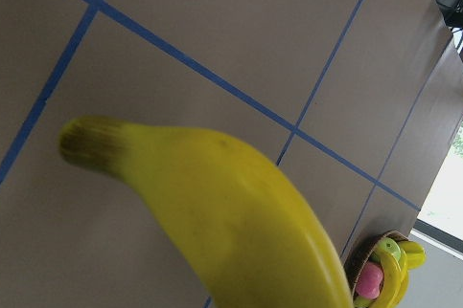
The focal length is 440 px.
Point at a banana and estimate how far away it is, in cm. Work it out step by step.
Position in the image: (243, 227)
Endpoints: (185, 256), (280, 171)
Size in pixels = sqrt((280 - 185)^2 + (256 - 171)^2) = 127 px
Actual size ≈ 4.7 cm
Depth = focal length * actual size / size in pixels = 440 * 4.7 / 127 = 16.3 cm
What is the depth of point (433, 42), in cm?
101.1
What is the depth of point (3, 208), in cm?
41.8
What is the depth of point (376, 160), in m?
0.99
